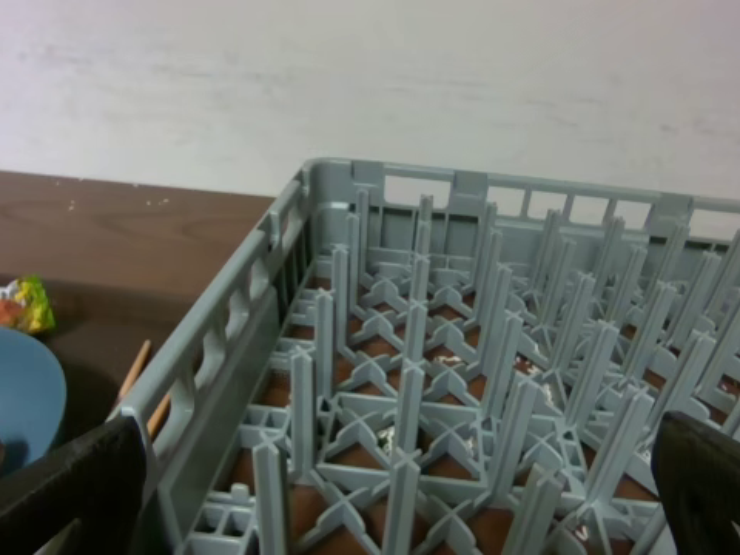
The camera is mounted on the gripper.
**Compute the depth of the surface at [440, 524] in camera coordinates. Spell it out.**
twenty-four centimetres

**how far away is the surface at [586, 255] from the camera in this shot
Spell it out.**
forty-five centimetres

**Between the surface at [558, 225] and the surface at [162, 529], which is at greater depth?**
the surface at [558, 225]

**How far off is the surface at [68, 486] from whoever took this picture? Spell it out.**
seven centimetres

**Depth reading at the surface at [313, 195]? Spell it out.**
forty-five centimetres

